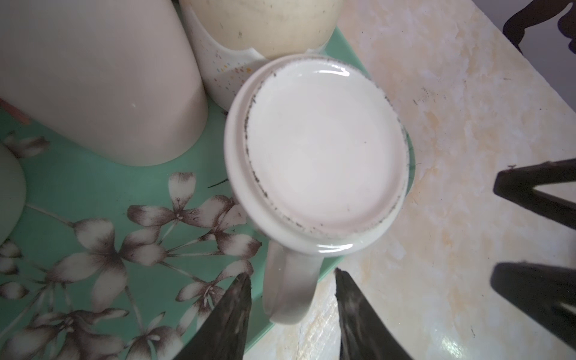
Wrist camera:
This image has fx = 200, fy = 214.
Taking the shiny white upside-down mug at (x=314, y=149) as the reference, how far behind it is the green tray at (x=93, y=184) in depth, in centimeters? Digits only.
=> 4.3
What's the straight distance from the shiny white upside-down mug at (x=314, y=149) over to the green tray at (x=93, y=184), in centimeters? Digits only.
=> 14.1
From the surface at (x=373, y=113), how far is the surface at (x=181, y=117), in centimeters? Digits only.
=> 10.5
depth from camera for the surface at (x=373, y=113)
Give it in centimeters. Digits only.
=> 9.3
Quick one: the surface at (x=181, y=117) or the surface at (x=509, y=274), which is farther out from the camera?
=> surface at (x=181, y=117)
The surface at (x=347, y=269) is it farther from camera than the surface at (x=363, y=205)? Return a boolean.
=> True
